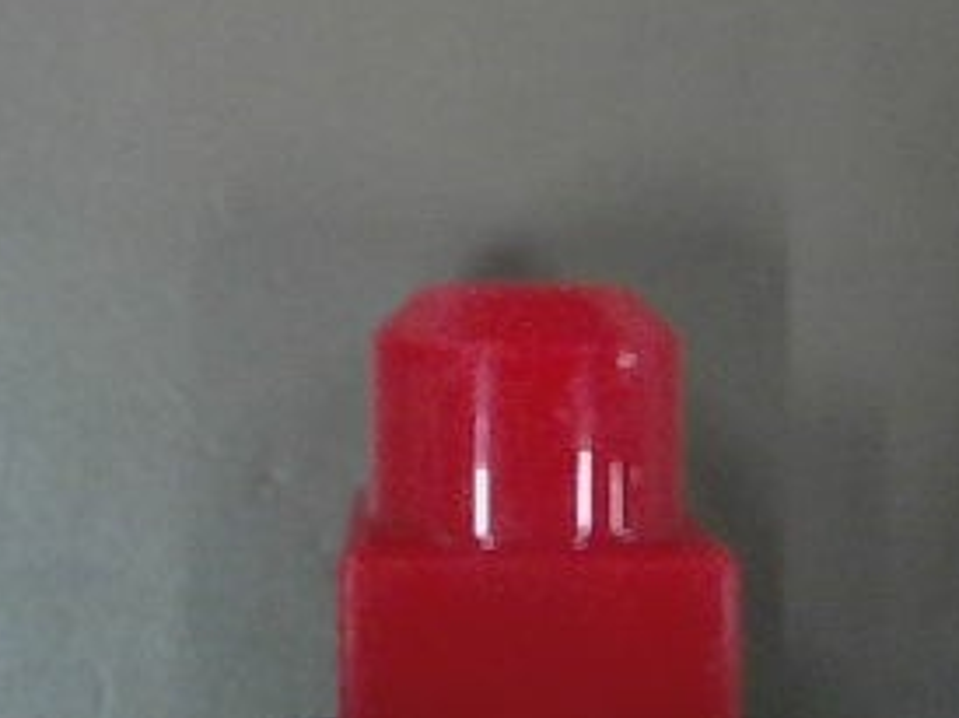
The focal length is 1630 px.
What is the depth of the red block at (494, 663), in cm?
12.9
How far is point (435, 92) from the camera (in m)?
0.157
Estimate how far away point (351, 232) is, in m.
0.158
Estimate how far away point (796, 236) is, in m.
0.156
